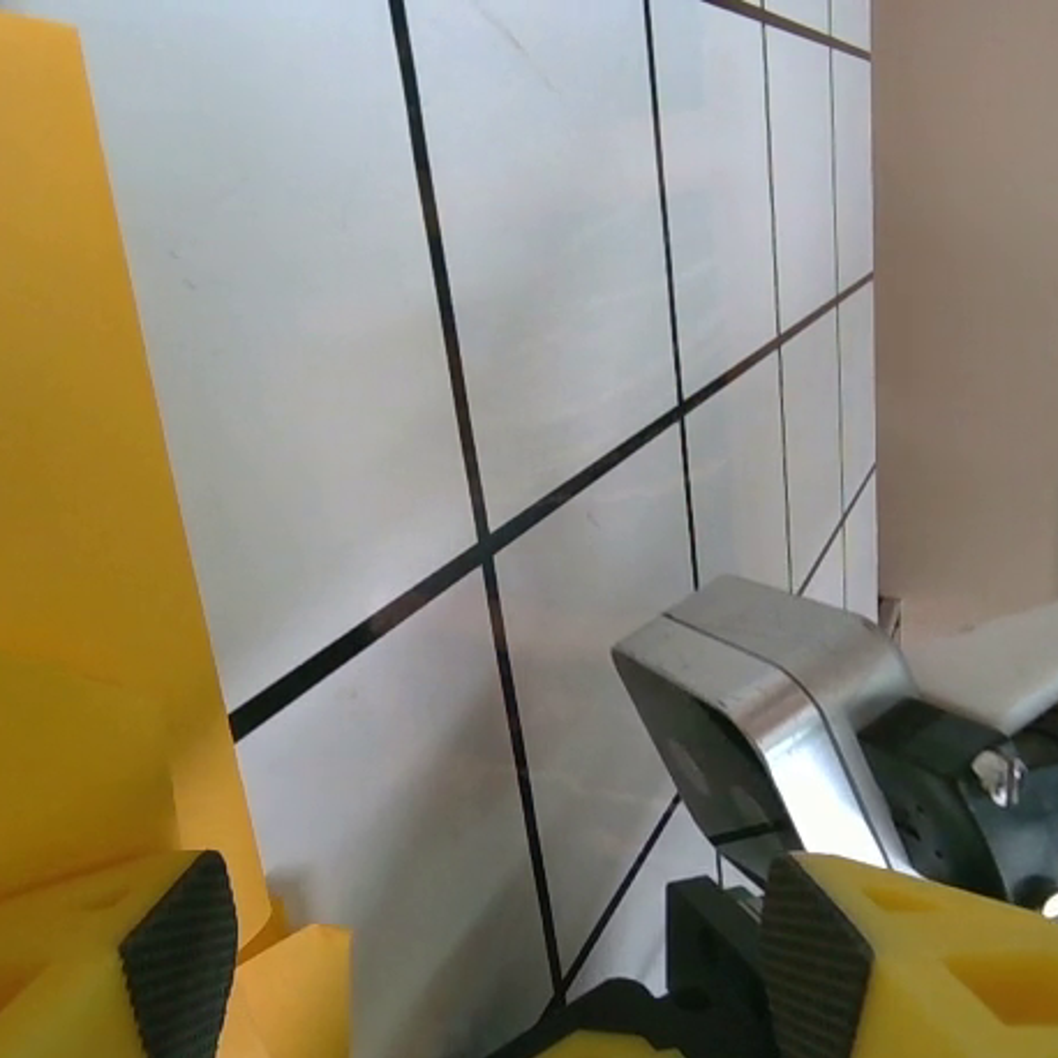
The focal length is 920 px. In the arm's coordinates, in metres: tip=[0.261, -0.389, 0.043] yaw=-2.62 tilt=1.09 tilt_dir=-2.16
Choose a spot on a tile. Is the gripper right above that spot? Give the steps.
Tile: pixel (537, 93)
Going straight down, the gripper lands at: (253, 832)
Error right in the picture ≈ 0.072 m
Error up in the picture ≈ 0.115 m
Picture right, in the arm's axes = (cos(yaw), sin(yaw)) = (cos(-2.62), sin(-2.62)) = (-0.867, -0.498)
Picture up, in the arm's axes = (-sin(yaw), cos(yaw)) = (0.498, -0.867)
Move = error right × picture right + error up × picture up = 0.072 × (-0.867, -0.498) + 0.115 × (0.498, -0.867) = (-0.005, -0.136) m
New position = tip + move = (0.261, -0.389) + (-0.005, -0.136) = (0.256, -0.525) m
Length of the move = √((-0.005)² + (-0.136)²) = 0.136 m
Lined up (within 0.02 m)? 0.136 ≥ 0.02, so no
